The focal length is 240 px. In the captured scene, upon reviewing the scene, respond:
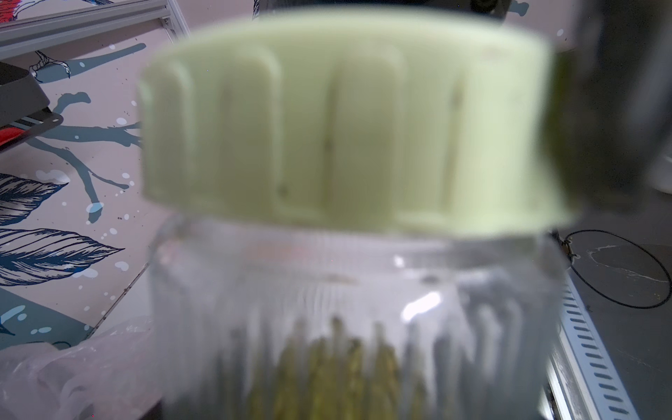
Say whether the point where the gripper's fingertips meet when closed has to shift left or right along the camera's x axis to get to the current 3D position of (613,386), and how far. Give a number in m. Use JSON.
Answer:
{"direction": "right", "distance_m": 0.354}

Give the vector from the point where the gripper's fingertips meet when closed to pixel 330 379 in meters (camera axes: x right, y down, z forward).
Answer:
(-0.003, 0.048, 0.048)

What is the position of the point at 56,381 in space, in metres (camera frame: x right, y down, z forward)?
(-0.160, 0.095, 0.136)

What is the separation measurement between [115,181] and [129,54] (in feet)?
0.91

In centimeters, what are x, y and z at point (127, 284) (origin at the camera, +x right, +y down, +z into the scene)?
(-48.6, 17.4, 55.3)

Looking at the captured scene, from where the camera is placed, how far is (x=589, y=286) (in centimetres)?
38.4

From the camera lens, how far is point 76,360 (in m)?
0.15

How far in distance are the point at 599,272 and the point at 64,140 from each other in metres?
0.99

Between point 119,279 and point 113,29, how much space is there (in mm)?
516

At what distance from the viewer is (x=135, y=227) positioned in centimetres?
57.4

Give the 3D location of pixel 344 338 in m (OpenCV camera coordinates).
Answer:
(0.007, 0.089, 0.168)

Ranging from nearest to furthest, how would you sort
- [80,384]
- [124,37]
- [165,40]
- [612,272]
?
[80,384] < [612,272] < [124,37] < [165,40]

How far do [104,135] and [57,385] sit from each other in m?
0.56

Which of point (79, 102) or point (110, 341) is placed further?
point (79, 102)

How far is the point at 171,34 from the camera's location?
0.63 metres

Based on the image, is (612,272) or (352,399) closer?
(352,399)

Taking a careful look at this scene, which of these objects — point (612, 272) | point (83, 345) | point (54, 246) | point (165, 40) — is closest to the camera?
point (83, 345)

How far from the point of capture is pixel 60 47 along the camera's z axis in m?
0.44

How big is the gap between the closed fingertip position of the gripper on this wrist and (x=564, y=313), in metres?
0.45

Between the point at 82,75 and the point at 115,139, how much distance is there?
0.397 ft

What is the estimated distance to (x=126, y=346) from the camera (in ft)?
0.57

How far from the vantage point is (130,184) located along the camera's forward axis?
0.56 metres

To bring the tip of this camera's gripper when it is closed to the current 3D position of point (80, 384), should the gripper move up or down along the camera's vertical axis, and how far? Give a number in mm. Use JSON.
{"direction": "down", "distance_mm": 45}

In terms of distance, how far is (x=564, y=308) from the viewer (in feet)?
1.20

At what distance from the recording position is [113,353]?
0.541 ft

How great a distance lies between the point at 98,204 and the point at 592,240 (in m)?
0.98

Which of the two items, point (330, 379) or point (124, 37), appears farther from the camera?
point (124, 37)
